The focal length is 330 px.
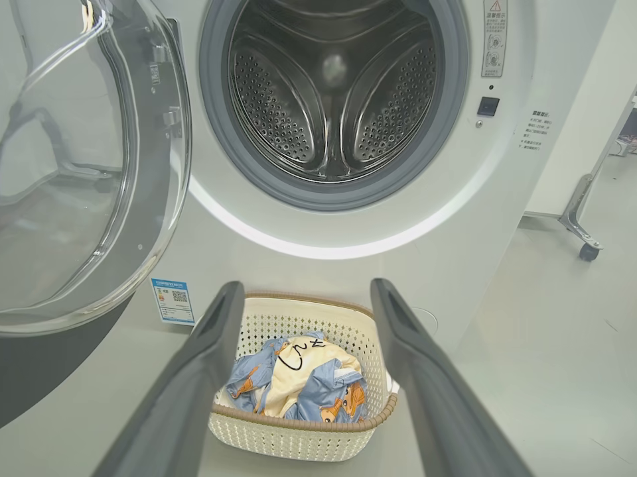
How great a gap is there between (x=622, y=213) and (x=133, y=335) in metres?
1.839

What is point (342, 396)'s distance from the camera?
492 mm

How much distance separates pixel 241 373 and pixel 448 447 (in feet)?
1.689

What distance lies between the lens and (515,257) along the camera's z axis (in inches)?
39.89

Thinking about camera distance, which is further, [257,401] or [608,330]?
[608,330]

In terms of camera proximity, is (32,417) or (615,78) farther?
(615,78)

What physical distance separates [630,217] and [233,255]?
65.14 inches

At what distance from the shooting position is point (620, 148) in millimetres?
2340

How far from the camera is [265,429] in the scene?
15.59 inches

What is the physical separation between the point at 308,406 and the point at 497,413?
0.328 m

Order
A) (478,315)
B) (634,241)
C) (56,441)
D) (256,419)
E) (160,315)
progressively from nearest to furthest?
1. (256,419)
2. (56,441)
3. (160,315)
4. (478,315)
5. (634,241)

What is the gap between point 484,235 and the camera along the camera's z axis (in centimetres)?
48.8

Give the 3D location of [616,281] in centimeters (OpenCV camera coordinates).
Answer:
(85.0, 12.4, 96.0)

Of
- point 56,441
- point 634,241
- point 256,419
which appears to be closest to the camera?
point 256,419

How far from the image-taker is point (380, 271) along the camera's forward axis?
0.530 metres

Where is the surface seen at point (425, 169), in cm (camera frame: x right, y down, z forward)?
(14.7, -9.5, 46.0)

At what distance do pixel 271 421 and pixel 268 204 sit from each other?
289 mm

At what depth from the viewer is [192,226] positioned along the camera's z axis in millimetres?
505

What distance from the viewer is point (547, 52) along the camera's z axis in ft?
1.193

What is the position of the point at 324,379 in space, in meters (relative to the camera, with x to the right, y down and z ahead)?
(0.008, 0.204, 0.482)

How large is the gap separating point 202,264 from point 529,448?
1.947 feet

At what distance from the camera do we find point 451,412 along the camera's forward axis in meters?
0.069
